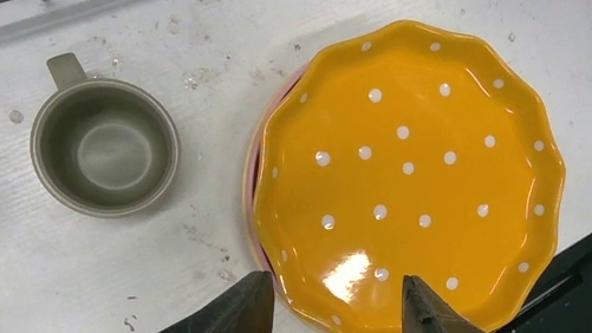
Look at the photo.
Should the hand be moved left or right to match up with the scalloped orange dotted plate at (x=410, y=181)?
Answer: Right.
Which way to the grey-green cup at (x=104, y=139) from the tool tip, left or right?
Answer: Left.
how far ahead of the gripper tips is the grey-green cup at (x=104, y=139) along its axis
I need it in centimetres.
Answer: Approximately 13.4cm.
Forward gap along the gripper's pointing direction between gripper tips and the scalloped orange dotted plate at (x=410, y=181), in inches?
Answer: Approximately 5.4in.
